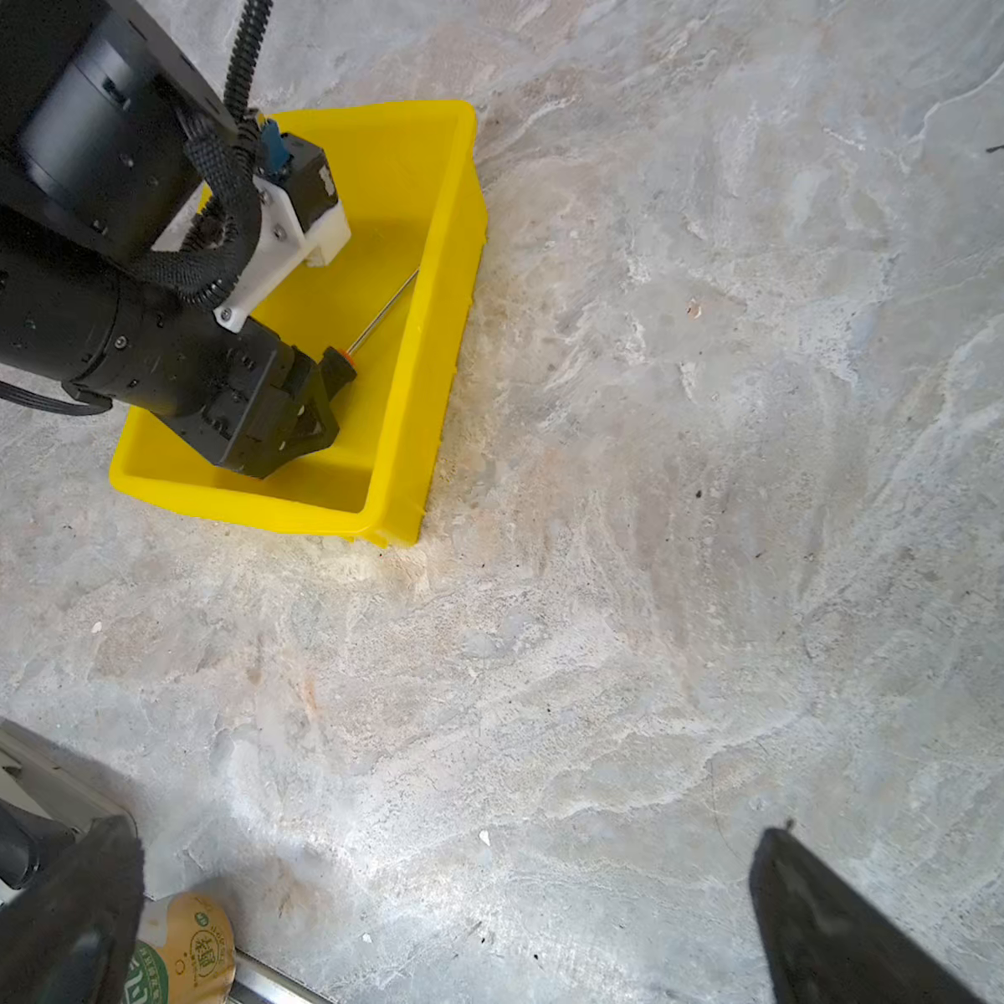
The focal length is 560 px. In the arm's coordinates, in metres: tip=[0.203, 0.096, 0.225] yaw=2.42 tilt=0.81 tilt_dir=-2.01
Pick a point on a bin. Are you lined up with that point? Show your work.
Bin: pixel (435, 348)
Going straight down, the gripper lands at: (580, 752)
Error right in the image ≈ -0.063 m
Error up in the image ≈ 0.207 m
Image right, in the arm's axes = (cos(yaw), sin(yaw)) = (cos(2.42), sin(2.42)) = (-0.751, 0.661)
Image up, in the arm's axes = (-sin(yaw), cos(yaw)) = (-0.661, -0.751)
Move = error right × image right + error up × image up = -0.063 × (-0.751, 0.661) + 0.207 × (-0.661, -0.751) = (-0.090, -0.197) m
Goal = tip + move = (0.203, 0.096) + (-0.090, -0.197) = (0.113, -0.101) m
Distance to move = √((-0.090)² + (-0.197)²) = 0.217 m
Lined up (within 0.02 m)? 0.217 ≥ 0.02, so no
